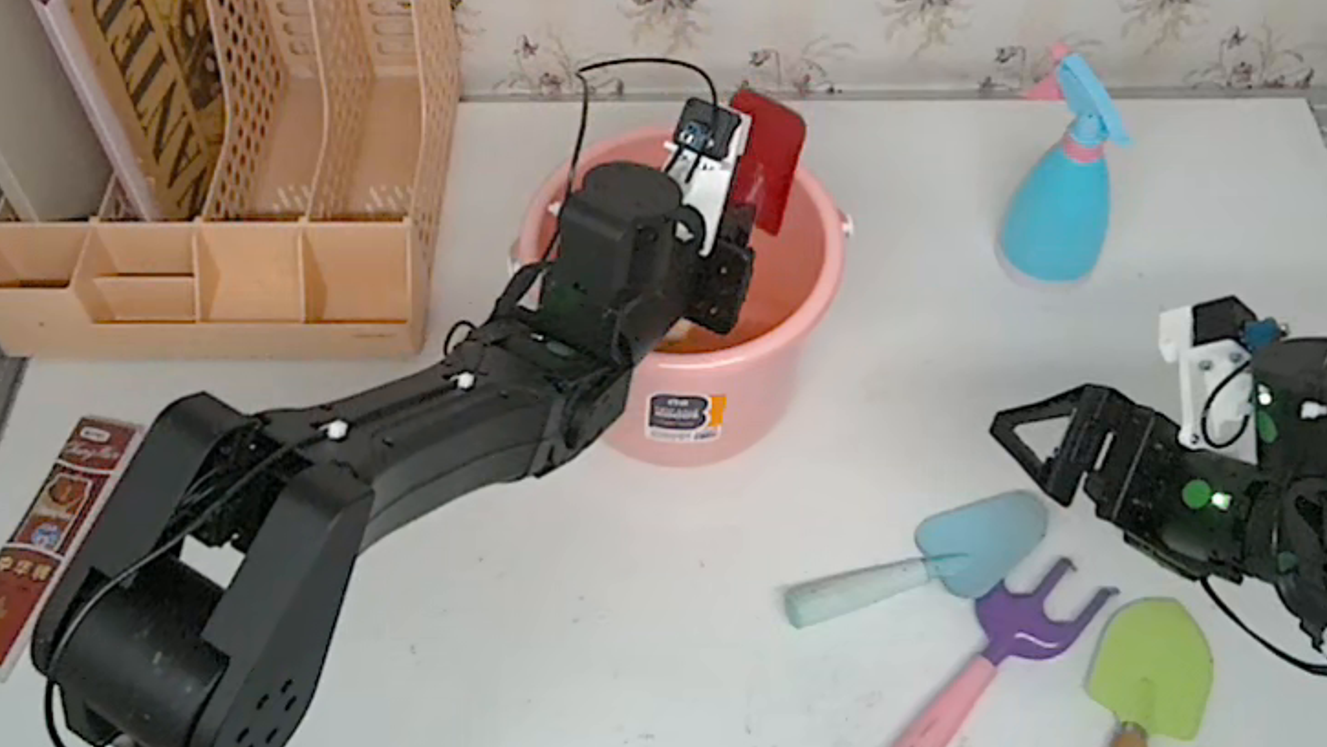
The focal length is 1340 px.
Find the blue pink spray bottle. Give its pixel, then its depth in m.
(1057, 231), 1.100 m
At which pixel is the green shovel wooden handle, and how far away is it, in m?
(1150, 661), 0.889 m
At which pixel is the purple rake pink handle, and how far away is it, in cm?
(1009, 623), 91.0 cm
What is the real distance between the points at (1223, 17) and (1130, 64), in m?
0.091
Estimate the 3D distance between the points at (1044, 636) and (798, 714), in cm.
17.1
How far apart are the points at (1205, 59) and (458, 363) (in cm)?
86.8
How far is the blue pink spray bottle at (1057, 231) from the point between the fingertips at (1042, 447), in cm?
32.9
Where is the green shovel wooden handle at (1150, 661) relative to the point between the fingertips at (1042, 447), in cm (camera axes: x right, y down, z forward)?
9.2, 15.5, 7.8
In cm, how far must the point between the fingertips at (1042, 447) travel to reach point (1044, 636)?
16.1
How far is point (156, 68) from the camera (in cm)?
99.6
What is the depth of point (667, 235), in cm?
73.6
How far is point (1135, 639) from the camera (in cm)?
90.6
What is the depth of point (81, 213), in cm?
102.7
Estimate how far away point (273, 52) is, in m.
1.198
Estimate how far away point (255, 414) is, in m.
0.545
